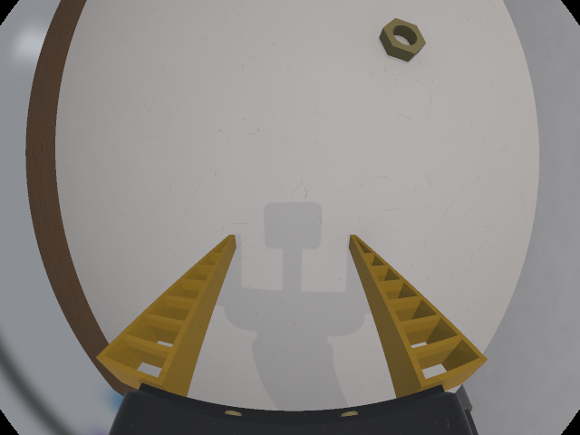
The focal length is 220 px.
**Give the 3D distance separating the nut at (x=404, y=33) and pixel (x=429, y=90).**
0.054 meters.

**Please compute the straight-line distance between pixel (x=91, y=229) and pixel (x=147, y=268).**
0.135 meters.

**Which is nearer in depth, pixel (x=429, y=90) or pixel (x=84, y=138)?**
Pixel (x=429, y=90).

**Range to the nut at (x=404, y=33)?**
0.115 meters.

**How far back from the lens is pixel (x=242, y=43)?**
0.145 meters.

**How far are pixel (x=249, y=120) and pixel (x=242, y=85) from each other?**
0.033 meters.

**distance from pixel (x=242, y=43) to pixel (x=84, y=138)?**
0.266 meters.

**What's the camera's distance to pixel (x=249, y=120)?**
0.162 meters.

